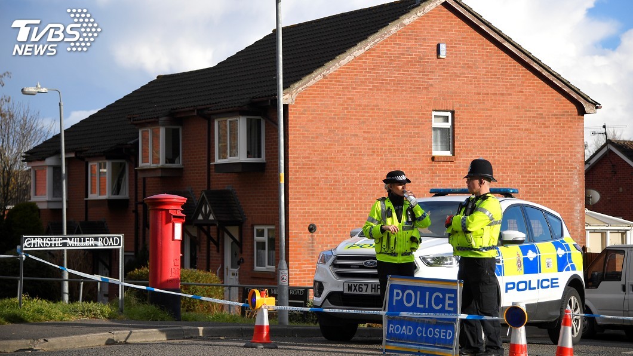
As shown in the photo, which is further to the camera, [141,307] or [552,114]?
[552,114]

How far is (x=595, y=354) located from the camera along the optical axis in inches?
436

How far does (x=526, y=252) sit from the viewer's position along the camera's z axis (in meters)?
11.1

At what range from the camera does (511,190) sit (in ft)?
38.2

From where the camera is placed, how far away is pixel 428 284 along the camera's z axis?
935 cm

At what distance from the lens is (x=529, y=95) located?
2647cm

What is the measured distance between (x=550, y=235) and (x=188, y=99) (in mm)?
18427

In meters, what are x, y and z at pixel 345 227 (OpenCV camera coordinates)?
(0.78, 1.32, 23.98)

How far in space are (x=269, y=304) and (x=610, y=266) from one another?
7997mm

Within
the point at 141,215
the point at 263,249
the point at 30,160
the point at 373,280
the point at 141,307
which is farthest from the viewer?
the point at 30,160

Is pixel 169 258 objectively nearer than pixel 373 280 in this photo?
No

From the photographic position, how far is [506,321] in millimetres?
8516

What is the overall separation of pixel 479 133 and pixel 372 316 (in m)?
16.2

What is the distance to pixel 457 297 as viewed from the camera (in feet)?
29.8

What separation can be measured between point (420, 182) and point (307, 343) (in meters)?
14.3

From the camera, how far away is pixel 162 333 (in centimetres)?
1136

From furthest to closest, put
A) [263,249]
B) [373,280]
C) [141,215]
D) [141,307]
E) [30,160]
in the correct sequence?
[30,160], [141,215], [263,249], [141,307], [373,280]

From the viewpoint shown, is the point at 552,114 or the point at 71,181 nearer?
the point at 552,114

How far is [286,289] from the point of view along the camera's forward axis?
1456cm

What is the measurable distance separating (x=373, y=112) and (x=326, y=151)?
1.81 meters

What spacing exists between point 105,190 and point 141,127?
161 inches

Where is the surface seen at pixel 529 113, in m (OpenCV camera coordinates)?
(6.30, -1.91, 26.44)

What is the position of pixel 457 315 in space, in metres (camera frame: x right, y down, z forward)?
(1.41, 1.38, 8.96)
